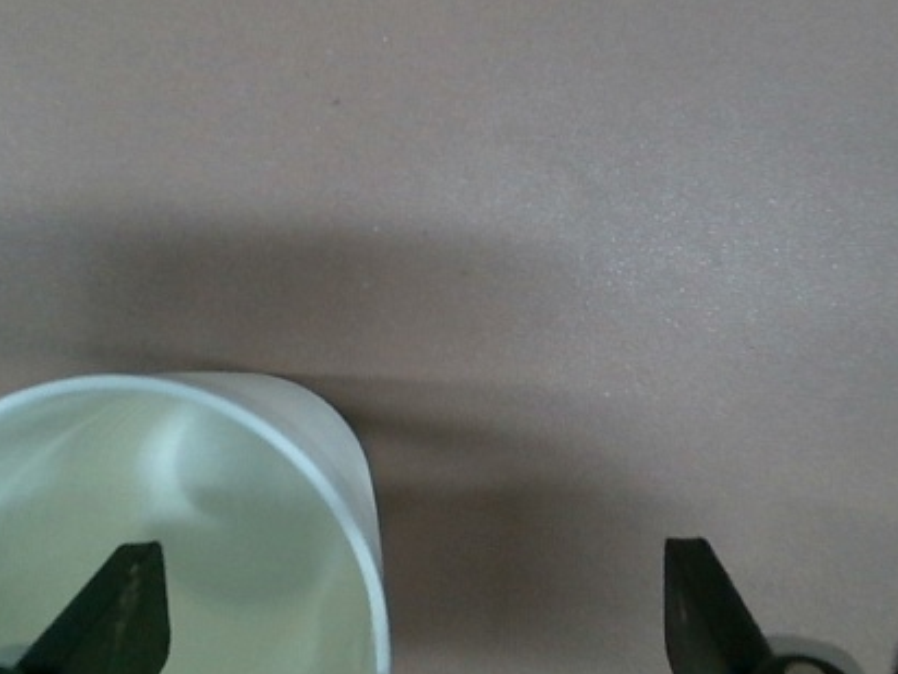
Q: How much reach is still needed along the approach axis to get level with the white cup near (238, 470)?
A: 1.0 inches along the approach axis.
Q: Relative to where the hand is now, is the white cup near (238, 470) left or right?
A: Confirmed: left.
